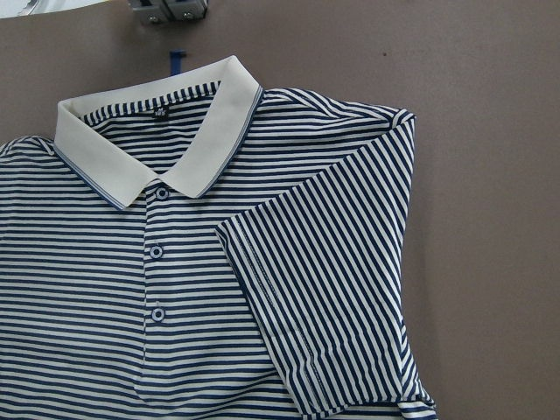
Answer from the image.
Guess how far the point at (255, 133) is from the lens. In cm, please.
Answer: about 34.1 centimetres
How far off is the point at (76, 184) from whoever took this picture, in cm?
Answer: about 36.0 centimetres
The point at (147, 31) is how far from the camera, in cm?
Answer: about 38.2 centimetres
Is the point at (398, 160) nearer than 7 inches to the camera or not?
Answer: no
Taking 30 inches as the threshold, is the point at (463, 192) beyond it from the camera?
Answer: no
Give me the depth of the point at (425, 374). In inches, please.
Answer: about 11.6 inches
